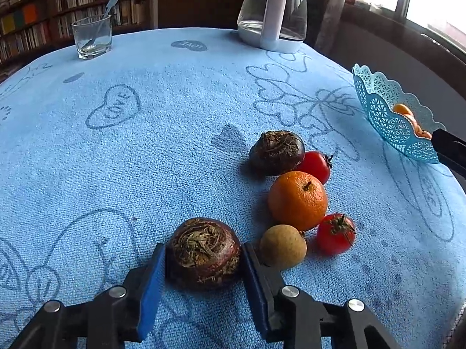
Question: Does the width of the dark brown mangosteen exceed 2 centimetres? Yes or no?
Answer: Yes

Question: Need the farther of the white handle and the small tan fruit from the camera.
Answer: It's the white handle.

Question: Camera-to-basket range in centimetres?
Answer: Maybe 18.4 centimetres.

